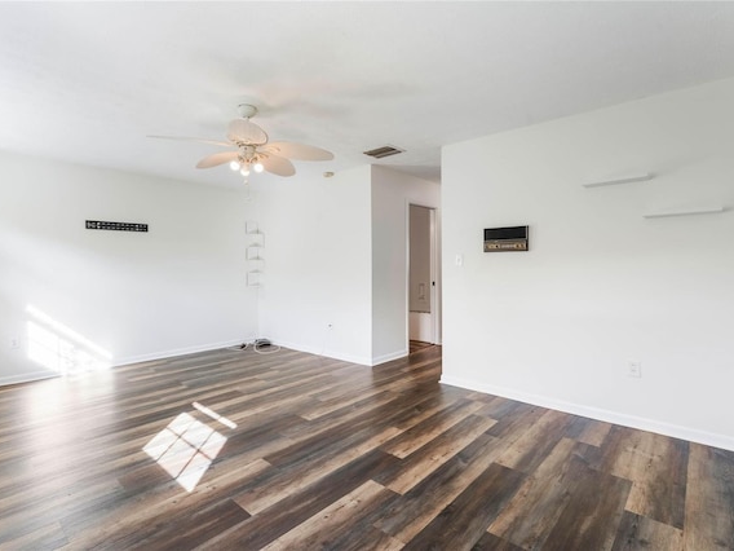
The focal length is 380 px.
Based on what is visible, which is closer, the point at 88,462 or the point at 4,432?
the point at 88,462

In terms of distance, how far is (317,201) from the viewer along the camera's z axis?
5.23 meters

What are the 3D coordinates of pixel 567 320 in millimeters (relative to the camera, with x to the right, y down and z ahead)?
(1649, 365, 3018)

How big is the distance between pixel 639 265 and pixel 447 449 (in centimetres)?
191

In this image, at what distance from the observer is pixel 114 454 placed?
8.20ft

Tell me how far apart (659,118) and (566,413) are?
231cm

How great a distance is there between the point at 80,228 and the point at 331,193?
9.73ft

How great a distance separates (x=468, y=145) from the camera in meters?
3.60

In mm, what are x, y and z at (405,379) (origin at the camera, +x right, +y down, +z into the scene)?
(411, 1100, 3981)

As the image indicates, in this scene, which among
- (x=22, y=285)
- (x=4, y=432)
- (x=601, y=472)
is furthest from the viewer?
(x=22, y=285)

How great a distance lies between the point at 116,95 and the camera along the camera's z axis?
271 centimetres

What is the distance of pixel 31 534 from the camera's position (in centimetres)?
176

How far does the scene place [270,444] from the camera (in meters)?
2.59

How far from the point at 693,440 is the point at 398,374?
253cm

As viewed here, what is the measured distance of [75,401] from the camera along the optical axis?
354cm

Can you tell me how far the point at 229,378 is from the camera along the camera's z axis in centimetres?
419

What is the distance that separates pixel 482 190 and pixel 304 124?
1717 millimetres

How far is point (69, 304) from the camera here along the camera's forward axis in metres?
4.53

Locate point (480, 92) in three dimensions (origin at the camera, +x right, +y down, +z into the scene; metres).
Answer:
(0.80, -1.28, 2.61)

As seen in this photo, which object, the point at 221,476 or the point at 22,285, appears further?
the point at 22,285

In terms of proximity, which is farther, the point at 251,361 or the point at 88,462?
the point at 251,361

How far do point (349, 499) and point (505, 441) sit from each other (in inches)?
46.8

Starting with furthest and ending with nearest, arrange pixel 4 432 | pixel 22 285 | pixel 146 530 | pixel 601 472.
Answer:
pixel 22 285 > pixel 4 432 > pixel 601 472 > pixel 146 530
